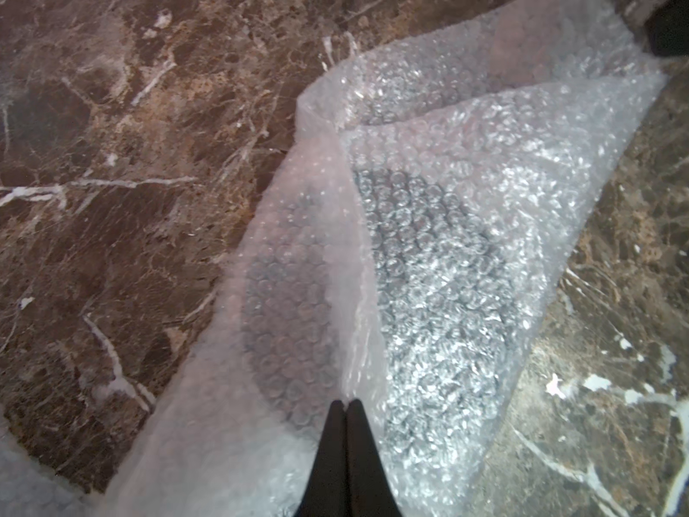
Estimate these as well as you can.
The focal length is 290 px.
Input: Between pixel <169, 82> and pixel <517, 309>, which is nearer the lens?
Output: pixel <517, 309>
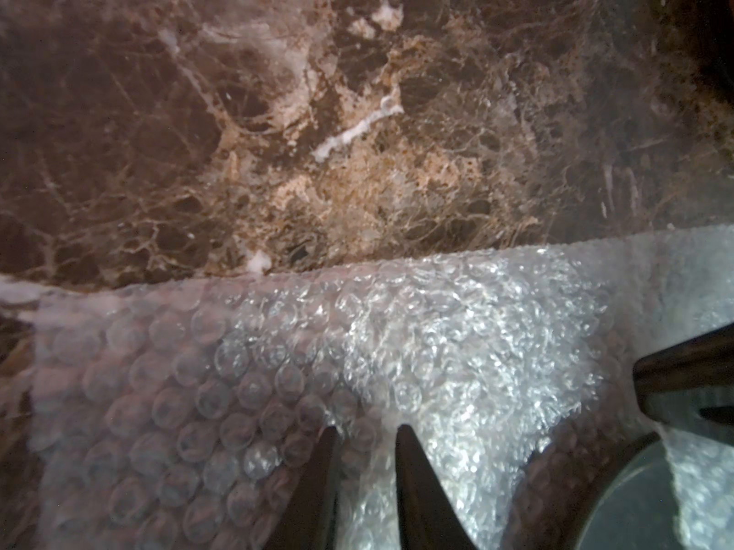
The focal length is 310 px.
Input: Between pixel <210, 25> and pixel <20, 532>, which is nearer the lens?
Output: pixel <20, 532>
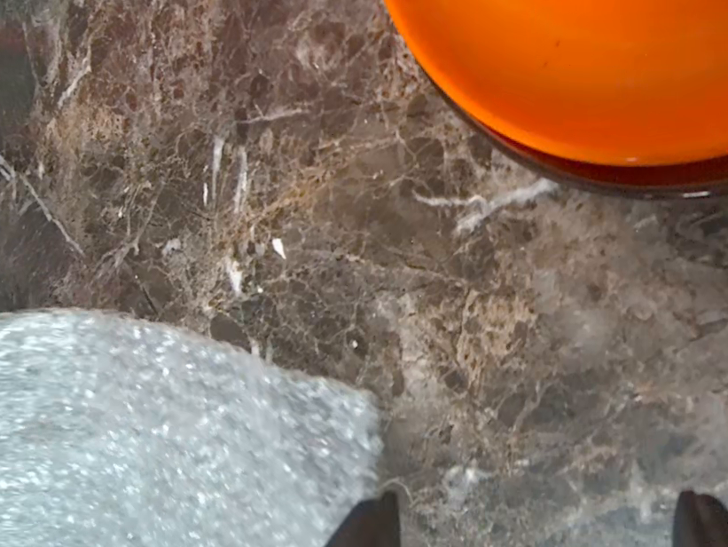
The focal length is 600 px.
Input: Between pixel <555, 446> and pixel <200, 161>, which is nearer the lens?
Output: pixel <555, 446>
